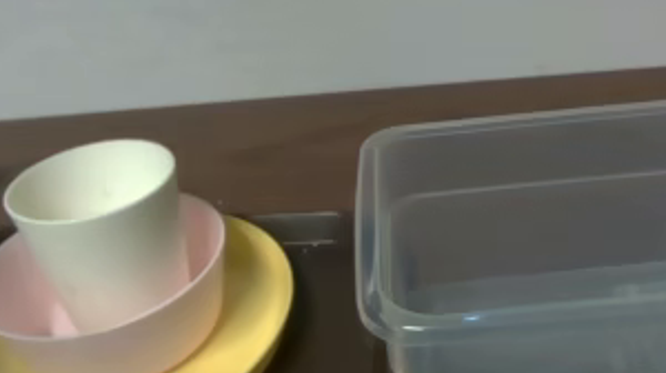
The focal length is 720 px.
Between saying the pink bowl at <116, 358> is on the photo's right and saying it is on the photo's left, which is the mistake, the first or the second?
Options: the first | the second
the first

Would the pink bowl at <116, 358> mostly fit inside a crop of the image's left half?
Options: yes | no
yes

